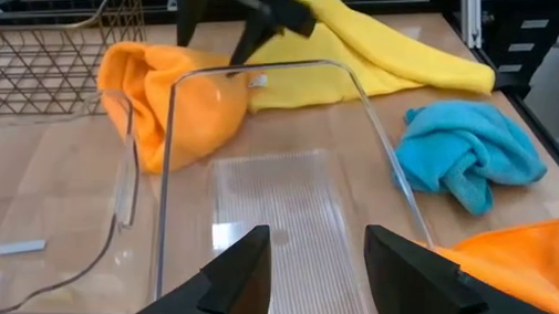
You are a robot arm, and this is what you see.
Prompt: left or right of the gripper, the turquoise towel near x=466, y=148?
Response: right

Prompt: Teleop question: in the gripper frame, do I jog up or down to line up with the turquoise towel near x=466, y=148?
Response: down

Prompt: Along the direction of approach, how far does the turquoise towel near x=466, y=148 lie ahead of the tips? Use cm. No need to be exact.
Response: 23

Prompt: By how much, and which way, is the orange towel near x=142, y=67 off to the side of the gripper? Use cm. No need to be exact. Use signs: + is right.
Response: -17

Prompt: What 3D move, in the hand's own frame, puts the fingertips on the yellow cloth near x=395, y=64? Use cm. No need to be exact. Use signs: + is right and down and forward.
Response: +13, -4, +40

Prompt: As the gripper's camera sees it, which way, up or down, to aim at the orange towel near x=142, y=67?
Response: up

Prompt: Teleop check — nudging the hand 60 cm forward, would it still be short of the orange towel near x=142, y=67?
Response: no

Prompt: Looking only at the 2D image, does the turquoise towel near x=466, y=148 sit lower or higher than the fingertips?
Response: higher

